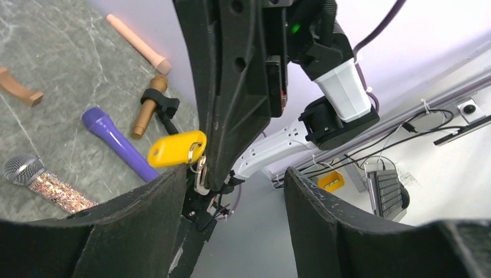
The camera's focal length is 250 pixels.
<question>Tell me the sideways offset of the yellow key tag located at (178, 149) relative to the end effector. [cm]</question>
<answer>Left: 3.7 centimeters.</answer>
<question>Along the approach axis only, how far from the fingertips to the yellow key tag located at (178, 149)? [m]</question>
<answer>About 0.015 meters.</answer>
